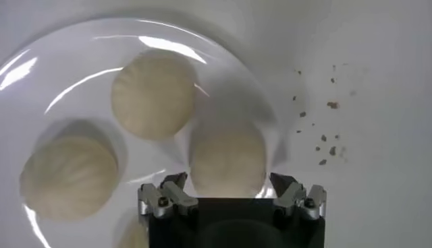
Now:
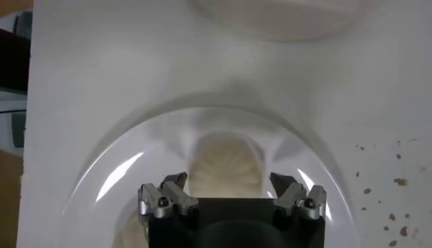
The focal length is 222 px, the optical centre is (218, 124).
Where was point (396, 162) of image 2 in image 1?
[330, 86]
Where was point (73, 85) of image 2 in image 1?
out of view
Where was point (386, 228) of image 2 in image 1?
[317, 148]
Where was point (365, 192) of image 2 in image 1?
[301, 115]
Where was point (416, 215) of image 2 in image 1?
[345, 136]
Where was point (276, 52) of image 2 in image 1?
out of view
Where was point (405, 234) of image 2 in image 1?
[333, 154]
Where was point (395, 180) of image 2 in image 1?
[328, 104]
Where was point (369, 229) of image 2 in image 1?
[303, 151]
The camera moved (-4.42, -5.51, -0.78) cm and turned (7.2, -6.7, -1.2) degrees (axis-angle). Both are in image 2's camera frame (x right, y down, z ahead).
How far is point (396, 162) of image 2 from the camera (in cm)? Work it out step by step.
In image 1: (330, 86)
Lens distortion: small
Corrected for the turn = (330, 86) rotated by (-7.2, 6.7, 1.2) degrees = (364, 115)
Parallax in y = 115 - 162 = -47 px
Pixels from centre = 115 - 124 = -9 px
Depth = (focal length * move down - pixels from centre * move ahead) / parallax = (222 * (-5.51) - (-9) * (-0.78)) / (-47) = (-1223.22 - 7.02) / (-47) = -1230.24 / (-47) = 26.2 cm
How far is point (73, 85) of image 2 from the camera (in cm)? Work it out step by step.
In image 1: out of view, so can't triangulate
Depth by eye ~ 26.8 cm
